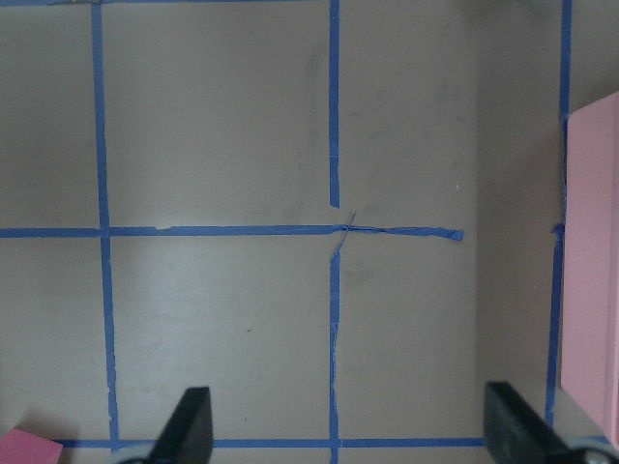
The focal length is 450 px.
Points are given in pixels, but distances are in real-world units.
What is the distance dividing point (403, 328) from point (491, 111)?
0.797ft

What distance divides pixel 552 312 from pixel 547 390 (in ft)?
0.28

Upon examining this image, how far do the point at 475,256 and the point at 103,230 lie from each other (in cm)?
39.3

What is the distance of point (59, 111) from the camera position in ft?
1.51

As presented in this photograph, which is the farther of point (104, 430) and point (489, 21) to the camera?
point (104, 430)

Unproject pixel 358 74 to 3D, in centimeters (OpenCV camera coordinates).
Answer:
(4.8, -16.1, 45.6)

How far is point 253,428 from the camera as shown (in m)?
0.49

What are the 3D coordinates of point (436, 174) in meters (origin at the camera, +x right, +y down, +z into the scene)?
(0.130, -0.061, 0.465)

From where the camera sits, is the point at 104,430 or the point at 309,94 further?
the point at 104,430

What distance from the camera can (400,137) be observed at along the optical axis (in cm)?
46.2

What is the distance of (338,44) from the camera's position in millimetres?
453

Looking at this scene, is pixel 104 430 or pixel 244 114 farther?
pixel 104 430

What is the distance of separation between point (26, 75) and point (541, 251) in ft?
1.85

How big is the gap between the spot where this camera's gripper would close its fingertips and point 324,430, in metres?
0.37

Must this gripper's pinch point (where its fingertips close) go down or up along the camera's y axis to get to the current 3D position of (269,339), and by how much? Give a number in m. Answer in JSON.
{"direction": "down", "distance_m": 0.057}

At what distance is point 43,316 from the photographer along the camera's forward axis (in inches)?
19.07

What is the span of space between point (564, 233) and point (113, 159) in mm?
477

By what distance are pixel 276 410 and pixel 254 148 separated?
0.28 m

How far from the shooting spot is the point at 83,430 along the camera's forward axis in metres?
0.50

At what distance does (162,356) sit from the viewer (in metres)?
0.49

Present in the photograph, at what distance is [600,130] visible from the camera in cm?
40.0

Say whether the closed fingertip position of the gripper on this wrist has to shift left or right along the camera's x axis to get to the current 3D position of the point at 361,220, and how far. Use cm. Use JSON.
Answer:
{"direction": "right", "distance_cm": 4.0}

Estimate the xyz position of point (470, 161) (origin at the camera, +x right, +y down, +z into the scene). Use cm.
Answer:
(16.5, -7.4, 46.4)

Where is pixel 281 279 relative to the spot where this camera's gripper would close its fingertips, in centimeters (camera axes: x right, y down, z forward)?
(-4.3, -0.9, 31.8)

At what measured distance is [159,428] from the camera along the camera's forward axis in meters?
0.50
